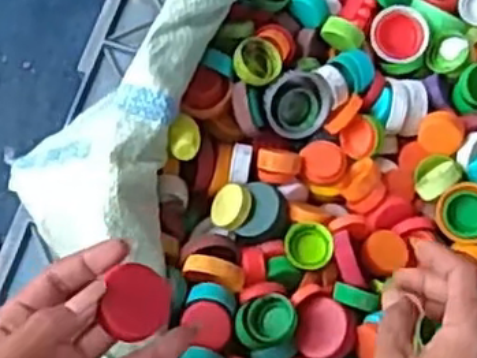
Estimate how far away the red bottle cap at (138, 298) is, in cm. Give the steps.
Edge pixels: (132, 261), (132, 344)
True size ~ 4.3 cm
Size in the image = 344 - 261 = 83 px
Focal length ~ 860 px
Depth = focal length * true size / size in the image = 860 * 4.3 / 83 = 44.6 cm
